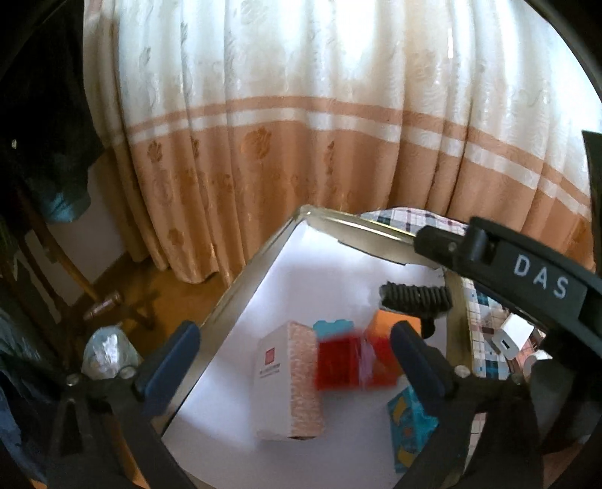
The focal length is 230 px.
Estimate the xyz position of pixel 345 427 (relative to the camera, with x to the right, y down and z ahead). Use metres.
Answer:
(0.037, 0.123, 0.130)

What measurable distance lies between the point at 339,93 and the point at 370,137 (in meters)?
0.115

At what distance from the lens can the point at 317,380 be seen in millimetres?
130

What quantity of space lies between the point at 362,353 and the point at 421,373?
70 mm

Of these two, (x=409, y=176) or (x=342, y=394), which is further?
(x=409, y=176)

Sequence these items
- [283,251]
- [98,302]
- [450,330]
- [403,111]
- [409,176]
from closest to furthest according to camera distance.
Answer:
[450,330] < [283,251] < [403,111] < [409,176] < [98,302]

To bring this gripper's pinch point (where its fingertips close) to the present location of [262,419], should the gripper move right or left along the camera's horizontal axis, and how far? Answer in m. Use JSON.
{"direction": "left", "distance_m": 0.019}

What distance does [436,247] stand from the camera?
106mm

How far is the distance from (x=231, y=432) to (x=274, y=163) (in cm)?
55.6

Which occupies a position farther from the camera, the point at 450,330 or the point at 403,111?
the point at 403,111

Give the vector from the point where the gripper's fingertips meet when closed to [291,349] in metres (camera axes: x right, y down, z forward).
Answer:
(-0.001, 0.022, 0.004)

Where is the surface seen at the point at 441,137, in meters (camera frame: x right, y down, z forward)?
(0.275, -0.224, 0.322)

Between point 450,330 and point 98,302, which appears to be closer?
point 450,330

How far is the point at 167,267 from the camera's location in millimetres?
1059

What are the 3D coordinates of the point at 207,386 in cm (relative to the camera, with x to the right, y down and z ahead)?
(-6.5, 9.8, 14.6)

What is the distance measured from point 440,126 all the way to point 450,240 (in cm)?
37.0

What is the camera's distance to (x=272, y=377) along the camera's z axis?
0.425ft

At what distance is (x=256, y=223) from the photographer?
623mm

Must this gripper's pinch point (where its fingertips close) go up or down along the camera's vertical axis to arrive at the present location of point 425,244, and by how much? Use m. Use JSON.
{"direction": "up", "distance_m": 0.042}

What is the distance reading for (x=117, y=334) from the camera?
0.545 metres

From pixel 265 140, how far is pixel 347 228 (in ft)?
1.170

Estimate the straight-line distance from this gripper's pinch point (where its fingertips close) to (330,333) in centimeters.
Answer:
4.3

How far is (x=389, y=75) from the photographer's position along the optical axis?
28.6cm

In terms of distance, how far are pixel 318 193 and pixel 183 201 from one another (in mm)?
510

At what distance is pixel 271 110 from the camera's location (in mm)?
452

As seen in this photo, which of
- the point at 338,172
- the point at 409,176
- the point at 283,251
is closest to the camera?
the point at 283,251

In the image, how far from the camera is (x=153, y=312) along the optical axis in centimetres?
87.6
